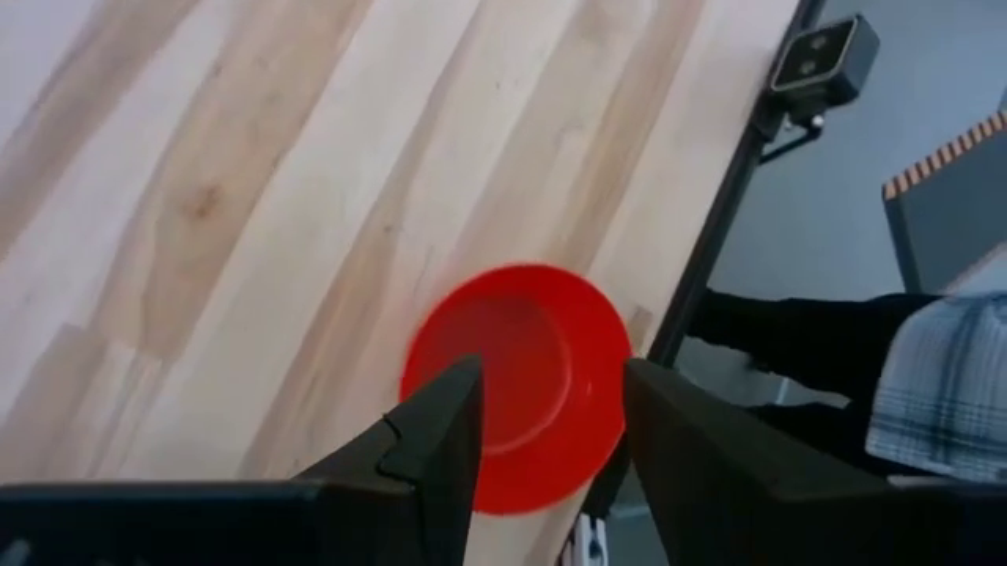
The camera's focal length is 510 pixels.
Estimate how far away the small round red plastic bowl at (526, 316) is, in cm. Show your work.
Physical span ≈ 11.9 cm
Opposite edges: (461, 285), (590, 477)
Apparent span = √((590 − 461)² + (477 − 285)²) = 231 px
Distance from the camera = focal length × physical span ÷ apparent span = 510 × 11.9 ÷ 231 = 26.3 cm
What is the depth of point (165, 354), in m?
0.220
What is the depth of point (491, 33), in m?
0.274
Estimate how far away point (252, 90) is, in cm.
22.8
